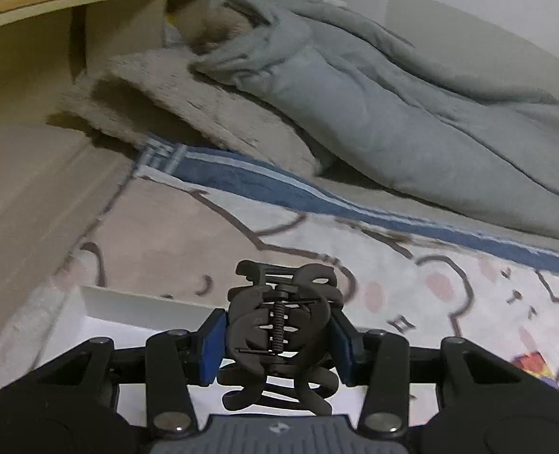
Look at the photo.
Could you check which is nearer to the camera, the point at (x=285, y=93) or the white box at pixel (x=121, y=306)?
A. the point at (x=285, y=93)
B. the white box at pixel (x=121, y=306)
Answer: B
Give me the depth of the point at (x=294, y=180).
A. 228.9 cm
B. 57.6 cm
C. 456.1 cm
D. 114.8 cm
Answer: B
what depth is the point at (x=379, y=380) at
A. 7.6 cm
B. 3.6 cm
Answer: A
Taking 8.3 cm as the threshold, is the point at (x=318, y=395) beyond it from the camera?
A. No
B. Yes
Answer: B
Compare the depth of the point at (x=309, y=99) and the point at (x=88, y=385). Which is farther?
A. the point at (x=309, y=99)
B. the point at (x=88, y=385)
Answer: A
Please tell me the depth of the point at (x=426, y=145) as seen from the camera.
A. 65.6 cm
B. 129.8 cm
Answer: A
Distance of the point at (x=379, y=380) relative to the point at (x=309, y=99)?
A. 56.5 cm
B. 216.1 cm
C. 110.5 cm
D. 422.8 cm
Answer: A
